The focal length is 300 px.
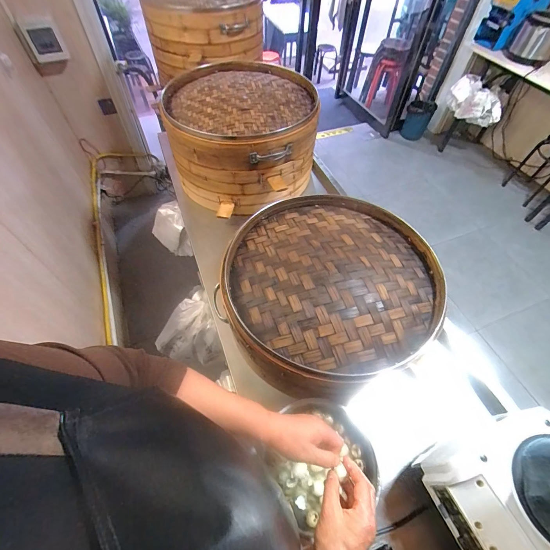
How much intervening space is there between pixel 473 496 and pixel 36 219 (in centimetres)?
132.9

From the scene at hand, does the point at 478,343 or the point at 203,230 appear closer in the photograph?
the point at 203,230

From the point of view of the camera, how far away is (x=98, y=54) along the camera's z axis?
1.289 meters

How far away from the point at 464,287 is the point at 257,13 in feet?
6.126

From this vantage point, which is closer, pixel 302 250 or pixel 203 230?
pixel 302 250

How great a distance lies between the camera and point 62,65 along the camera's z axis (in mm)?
1307

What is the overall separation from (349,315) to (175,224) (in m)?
0.823

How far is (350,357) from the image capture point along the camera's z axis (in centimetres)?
58.2

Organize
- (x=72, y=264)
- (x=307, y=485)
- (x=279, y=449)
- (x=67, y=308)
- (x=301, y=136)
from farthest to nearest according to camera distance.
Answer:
(x=72, y=264) > (x=67, y=308) > (x=301, y=136) > (x=307, y=485) > (x=279, y=449)

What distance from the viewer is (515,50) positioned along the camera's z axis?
76.88 inches

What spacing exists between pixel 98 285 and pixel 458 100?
2745 mm

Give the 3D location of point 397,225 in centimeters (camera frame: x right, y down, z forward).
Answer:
(33.0, -13.3, 79.7)

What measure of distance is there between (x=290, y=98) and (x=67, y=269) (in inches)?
38.32

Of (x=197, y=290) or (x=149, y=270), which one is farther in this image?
(x=149, y=270)

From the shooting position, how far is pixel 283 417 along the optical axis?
0.458m

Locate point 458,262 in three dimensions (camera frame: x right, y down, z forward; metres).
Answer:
(1.307, -0.091, 2.108)

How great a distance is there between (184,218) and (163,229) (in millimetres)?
118

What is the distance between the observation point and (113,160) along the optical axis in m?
1.785

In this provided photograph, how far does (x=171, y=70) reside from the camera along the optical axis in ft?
3.878

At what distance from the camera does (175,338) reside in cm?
96.4

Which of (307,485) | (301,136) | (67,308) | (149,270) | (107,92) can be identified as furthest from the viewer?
(149,270)

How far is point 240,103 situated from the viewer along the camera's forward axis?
2.821 feet

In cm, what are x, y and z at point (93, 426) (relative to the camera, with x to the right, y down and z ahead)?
(-13.7, 11.4, 22.2)
